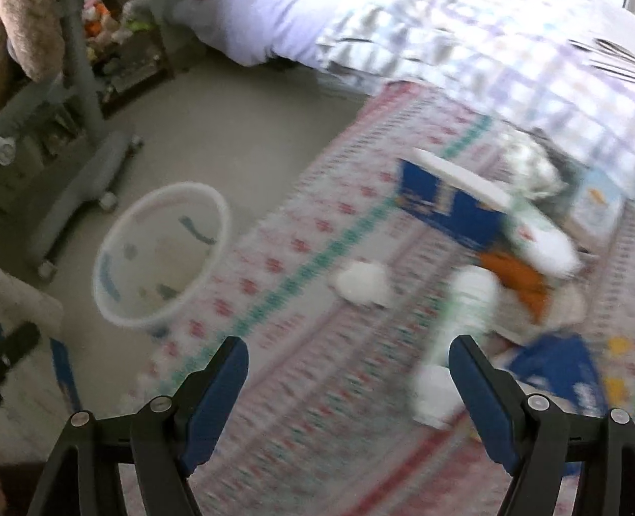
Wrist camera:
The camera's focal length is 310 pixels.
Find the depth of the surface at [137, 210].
34.9 cm.
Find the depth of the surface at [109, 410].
50.6 cm.
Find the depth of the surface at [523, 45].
24.2 cm.
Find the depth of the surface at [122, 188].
86.1 cm.
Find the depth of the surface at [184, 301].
25.7 cm.
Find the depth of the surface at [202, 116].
100.4 cm.
